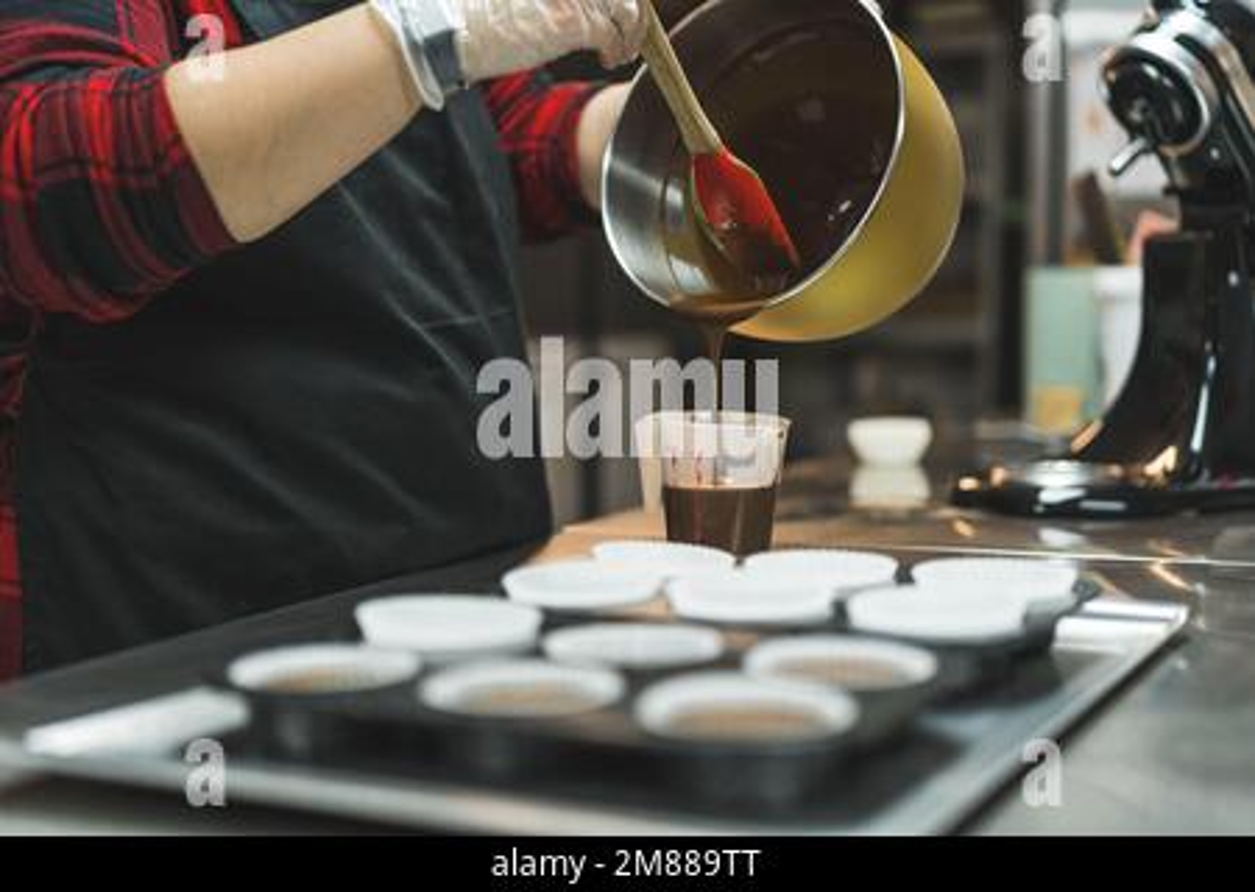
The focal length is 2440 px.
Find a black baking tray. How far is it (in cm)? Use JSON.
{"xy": [617, 734], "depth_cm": 79.9}
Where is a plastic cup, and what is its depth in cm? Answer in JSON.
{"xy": [720, 478], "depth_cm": 116.6}
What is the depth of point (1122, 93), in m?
1.373
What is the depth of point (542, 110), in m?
1.490
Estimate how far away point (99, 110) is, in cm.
105.8
